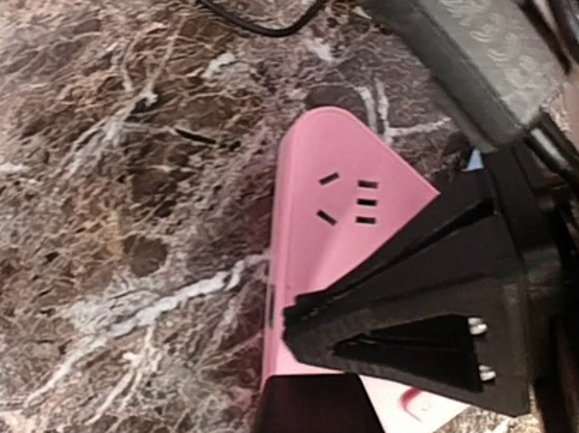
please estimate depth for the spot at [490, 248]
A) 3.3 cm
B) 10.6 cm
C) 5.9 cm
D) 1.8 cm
B)
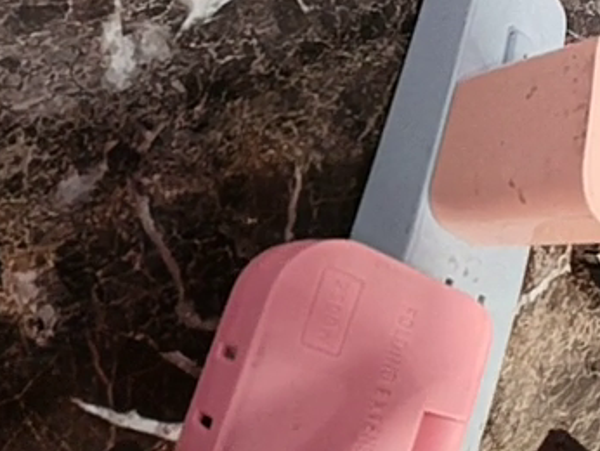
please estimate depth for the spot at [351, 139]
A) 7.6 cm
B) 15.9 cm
B)
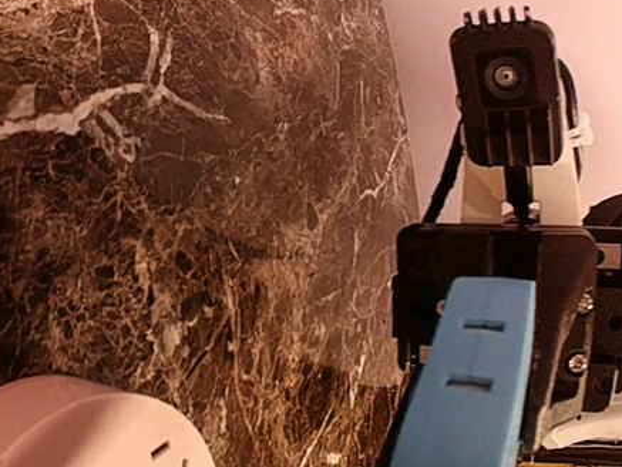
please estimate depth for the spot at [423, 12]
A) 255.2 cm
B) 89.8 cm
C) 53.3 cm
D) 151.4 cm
C)
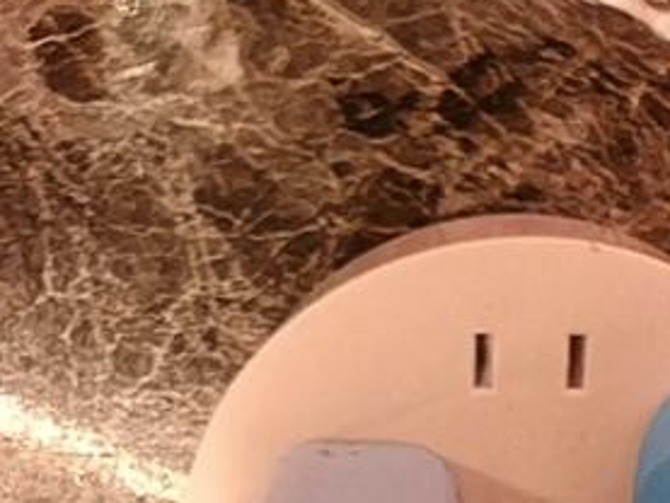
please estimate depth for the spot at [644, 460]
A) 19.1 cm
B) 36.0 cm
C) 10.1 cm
C)
